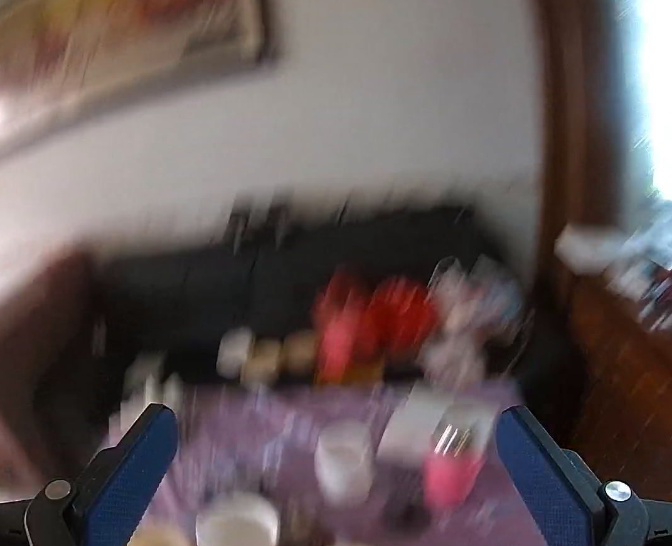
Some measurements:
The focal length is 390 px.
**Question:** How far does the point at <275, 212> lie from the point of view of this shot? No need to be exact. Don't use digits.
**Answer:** one hundred sixty-six centimetres

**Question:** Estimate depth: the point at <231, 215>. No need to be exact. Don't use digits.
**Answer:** one hundred sixty-nine centimetres

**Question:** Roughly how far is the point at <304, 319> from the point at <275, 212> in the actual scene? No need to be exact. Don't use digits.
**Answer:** forty-nine centimetres

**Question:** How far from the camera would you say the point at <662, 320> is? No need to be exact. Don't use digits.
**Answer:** seventy-six centimetres

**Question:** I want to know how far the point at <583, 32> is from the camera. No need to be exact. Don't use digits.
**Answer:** ninety-nine centimetres

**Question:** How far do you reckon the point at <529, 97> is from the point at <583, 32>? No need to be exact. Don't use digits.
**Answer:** fifty-three centimetres

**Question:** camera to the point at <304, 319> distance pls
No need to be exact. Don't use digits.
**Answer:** one hundred fifty-six centimetres

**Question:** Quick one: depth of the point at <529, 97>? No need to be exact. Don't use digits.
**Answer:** one hundred fifty-two centimetres

